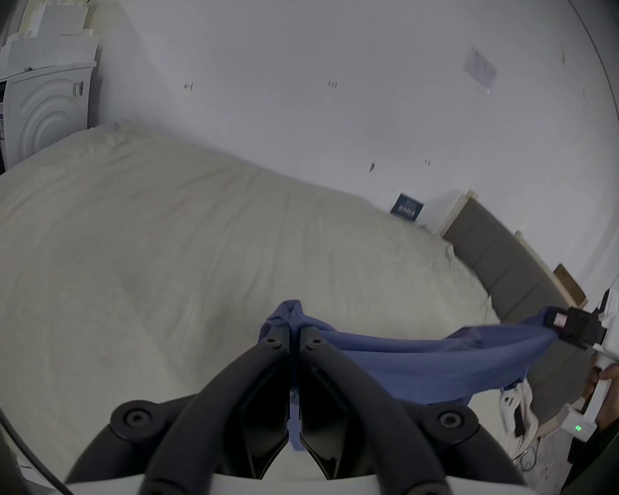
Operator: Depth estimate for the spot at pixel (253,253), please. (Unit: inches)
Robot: 19.9 inches.
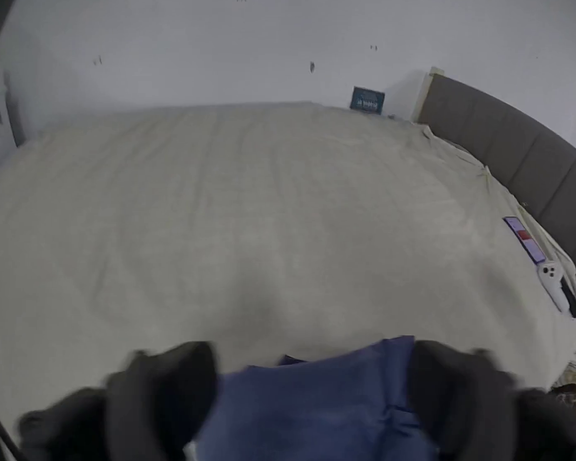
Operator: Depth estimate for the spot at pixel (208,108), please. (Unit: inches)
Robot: 31.9 inches.
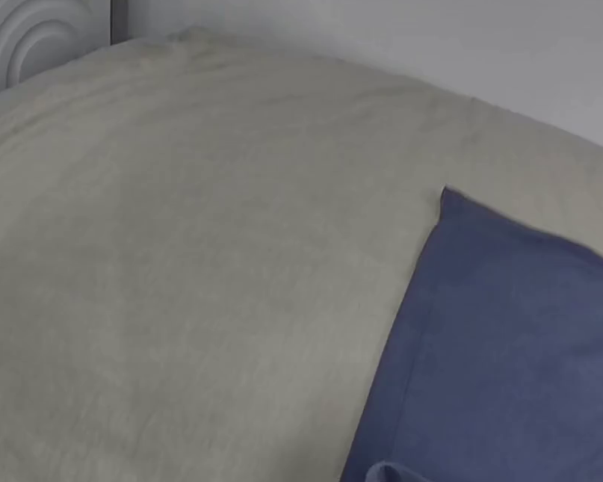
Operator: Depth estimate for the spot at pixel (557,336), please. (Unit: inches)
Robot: 10.6 inches.
